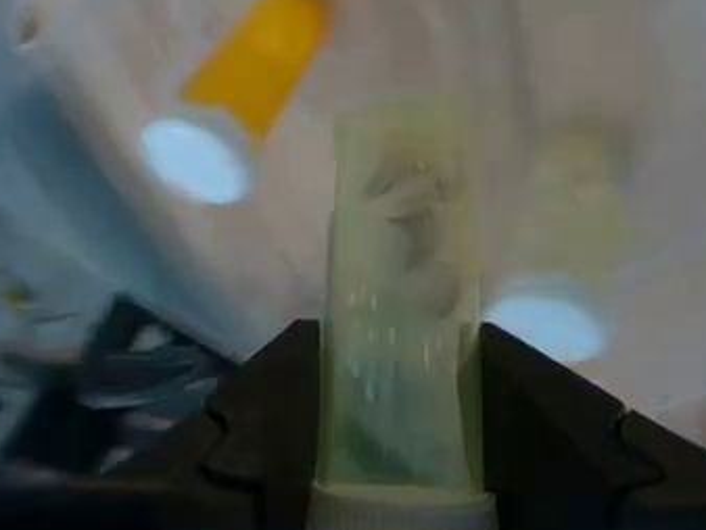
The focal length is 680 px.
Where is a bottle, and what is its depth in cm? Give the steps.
Pixel: (397, 351)
Endpoints: (320, 333), (477, 333)
Apparent span = 477 - 320 = 157 px
True span: about 2.3 cm
Depth = focal length * true span / apparent span = 680 * 2.3 / 157 = 10.0 cm
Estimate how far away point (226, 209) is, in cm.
27.5
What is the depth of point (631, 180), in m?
0.198
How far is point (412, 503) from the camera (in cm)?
8.9
